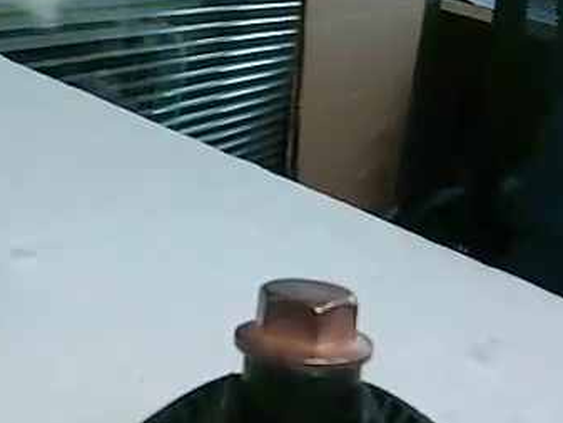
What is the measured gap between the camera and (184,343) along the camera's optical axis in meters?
0.352

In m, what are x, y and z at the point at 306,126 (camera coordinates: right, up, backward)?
(0.037, 0.125, -1.128)

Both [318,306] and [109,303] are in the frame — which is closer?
[318,306]

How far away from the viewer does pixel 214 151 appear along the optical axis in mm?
577

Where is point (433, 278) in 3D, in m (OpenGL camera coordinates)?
(0.090, -0.039, -0.439)

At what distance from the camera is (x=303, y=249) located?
17.78 inches

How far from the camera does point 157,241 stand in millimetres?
436

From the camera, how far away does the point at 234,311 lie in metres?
0.382

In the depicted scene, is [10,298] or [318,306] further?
[10,298]

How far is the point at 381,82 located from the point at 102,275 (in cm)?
88.7

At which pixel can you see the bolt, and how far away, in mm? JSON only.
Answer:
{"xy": [304, 321], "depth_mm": 105}

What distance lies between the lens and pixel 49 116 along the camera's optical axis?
0.588 metres

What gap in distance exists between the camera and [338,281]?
42.1cm

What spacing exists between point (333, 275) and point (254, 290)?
0.164ft

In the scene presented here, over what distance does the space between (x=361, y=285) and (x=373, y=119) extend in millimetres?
843

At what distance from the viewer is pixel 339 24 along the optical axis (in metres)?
1.094

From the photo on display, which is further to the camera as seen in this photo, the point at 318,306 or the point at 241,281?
the point at 241,281

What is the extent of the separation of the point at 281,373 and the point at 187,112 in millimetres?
1024
